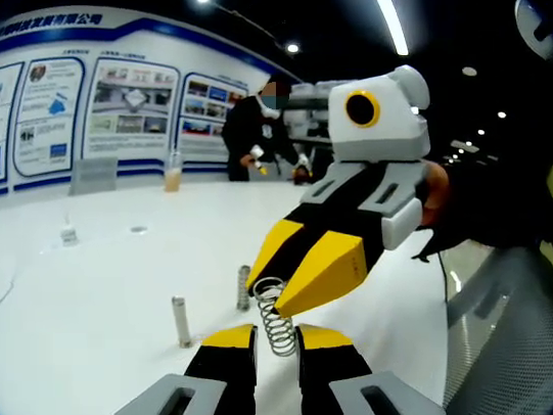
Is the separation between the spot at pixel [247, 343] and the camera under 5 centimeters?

nope

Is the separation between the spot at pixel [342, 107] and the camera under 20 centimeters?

yep

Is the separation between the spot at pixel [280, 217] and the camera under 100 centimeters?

yep

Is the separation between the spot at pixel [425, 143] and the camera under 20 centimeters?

yep

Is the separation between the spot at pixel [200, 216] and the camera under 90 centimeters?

yep

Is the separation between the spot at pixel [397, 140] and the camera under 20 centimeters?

yep

